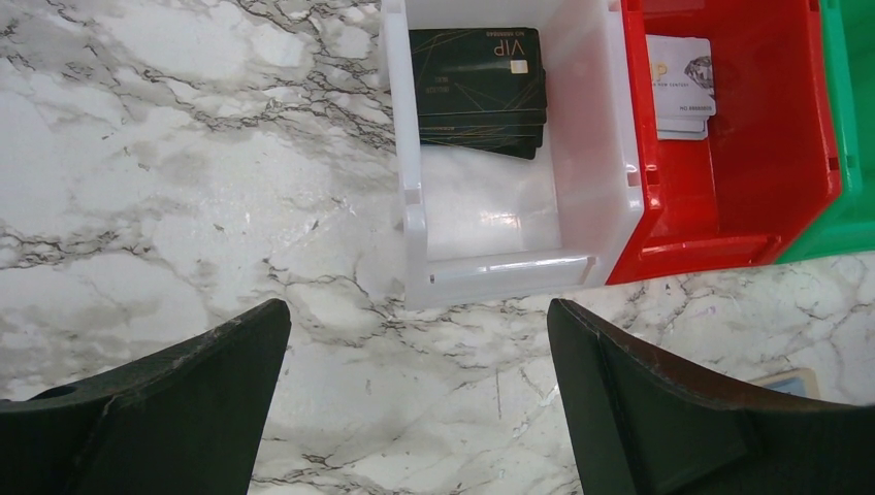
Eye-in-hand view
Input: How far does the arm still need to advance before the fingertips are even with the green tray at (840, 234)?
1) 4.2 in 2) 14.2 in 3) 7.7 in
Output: 1
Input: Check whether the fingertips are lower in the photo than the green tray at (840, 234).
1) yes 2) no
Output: 1
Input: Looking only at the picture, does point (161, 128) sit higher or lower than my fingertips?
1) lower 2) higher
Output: 2
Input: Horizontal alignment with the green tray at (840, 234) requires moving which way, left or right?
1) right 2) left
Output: 1
